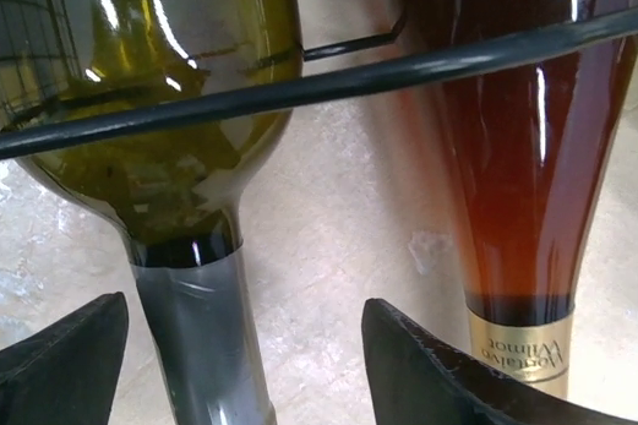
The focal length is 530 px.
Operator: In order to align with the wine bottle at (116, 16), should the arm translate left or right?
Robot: Left.
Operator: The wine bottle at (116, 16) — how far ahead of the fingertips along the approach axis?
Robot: 1.1 cm.
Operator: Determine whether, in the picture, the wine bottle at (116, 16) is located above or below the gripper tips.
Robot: Above.
